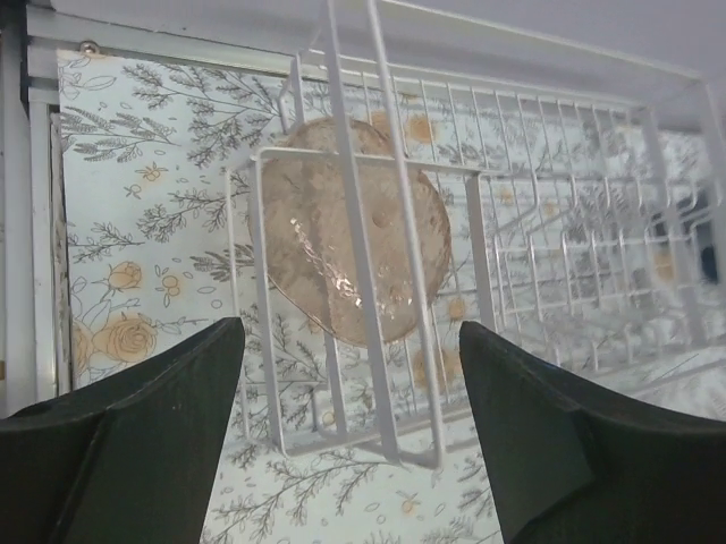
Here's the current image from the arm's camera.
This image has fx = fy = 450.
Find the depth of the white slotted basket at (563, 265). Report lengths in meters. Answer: Maybe 0.444 metres.
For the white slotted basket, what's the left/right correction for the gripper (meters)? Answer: 0.210 metres right.
